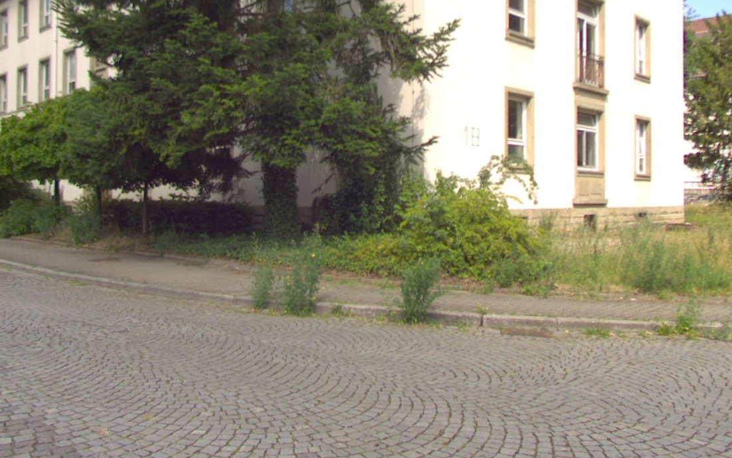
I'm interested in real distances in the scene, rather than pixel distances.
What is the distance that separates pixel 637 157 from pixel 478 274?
1560 cm

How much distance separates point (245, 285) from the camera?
11.3 metres

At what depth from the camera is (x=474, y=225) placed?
447 inches

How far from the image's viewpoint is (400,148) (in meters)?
14.3

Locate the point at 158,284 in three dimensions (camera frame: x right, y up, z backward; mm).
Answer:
(-3514, -921, -11247)

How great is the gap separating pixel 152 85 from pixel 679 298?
9526mm

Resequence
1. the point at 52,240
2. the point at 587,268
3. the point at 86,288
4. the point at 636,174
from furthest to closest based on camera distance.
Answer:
the point at 636,174
the point at 52,240
the point at 86,288
the point at 587,268

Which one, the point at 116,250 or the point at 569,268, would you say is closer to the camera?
the point at 569,268

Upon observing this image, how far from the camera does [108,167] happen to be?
12.7 meters

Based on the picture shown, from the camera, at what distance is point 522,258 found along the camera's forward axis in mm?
10677

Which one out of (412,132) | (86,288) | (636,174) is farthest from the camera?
(636,174)

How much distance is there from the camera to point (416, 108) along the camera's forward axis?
15.4 metres

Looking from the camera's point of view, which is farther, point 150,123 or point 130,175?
point 130,175

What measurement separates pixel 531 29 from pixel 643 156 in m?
8.83

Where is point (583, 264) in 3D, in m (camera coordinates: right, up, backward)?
(3.43, -0.52, -10.82)

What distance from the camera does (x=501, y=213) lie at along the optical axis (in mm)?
11552

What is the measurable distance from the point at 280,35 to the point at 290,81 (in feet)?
5.14

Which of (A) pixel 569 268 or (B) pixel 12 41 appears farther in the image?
(B) pixel 12 41

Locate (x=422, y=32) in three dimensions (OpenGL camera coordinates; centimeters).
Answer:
(107, 364, -1253)

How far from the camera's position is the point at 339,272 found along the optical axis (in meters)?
11.5

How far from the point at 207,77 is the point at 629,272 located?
766 centimetres

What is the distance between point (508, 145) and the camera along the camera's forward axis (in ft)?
58.4

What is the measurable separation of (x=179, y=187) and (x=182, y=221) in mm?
1805
